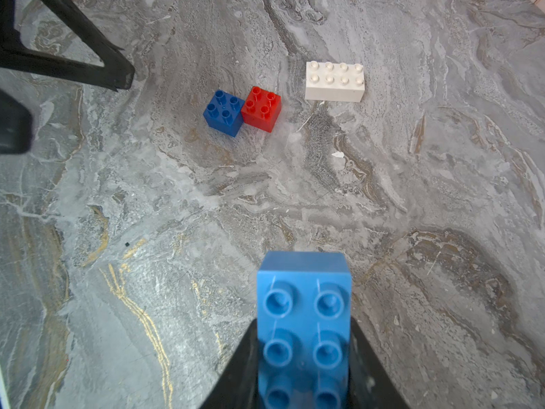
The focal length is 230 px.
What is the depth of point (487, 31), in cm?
30.8
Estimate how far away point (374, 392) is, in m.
0.06
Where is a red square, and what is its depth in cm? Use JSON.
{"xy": [262, 108], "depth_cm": 23.2}
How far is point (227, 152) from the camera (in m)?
0.24
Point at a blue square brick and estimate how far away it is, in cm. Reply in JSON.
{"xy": [302, 282], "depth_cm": 8.0}
